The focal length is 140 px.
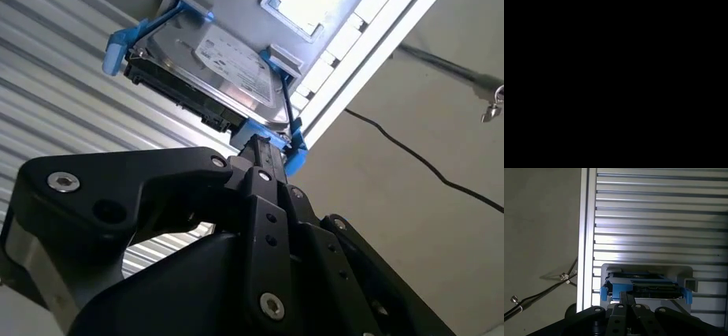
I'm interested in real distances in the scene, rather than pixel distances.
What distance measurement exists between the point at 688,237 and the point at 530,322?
1332mm

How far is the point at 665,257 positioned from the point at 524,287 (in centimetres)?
123.0

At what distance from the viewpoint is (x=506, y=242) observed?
1.18 meters

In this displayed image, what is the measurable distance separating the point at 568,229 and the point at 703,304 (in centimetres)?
105.5

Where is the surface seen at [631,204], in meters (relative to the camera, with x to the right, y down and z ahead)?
(0.039, -0.114, 0.345)

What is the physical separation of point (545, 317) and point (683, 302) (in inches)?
45.90

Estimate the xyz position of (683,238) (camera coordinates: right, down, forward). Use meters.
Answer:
(0.163, -0.032, 0.342)

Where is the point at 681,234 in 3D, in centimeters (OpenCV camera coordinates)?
(15.9, -4.3, 34.3)

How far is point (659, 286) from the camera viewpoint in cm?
20.0

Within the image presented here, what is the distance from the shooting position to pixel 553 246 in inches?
45.37

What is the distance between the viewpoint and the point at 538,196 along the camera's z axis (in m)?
1.17

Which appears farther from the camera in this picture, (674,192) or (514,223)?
(514,223)

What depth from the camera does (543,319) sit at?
44.69 inches

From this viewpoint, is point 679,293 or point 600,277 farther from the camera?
point 600,277

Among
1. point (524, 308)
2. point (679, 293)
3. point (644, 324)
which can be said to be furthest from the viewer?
point (524, 308)

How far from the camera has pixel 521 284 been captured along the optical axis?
45.62 inches

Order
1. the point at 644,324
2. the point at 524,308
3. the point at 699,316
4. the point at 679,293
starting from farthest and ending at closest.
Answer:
the point at 524,308
the point at 699,316
the point at 679,293
the point at 644,324

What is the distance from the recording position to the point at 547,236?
1.16 meters

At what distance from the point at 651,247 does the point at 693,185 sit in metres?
0.18

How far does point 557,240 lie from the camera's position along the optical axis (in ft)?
3.78

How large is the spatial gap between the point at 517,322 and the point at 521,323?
0.120 ft

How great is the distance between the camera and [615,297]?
18.5 cm

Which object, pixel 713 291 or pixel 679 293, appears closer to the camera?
pixel 679 293
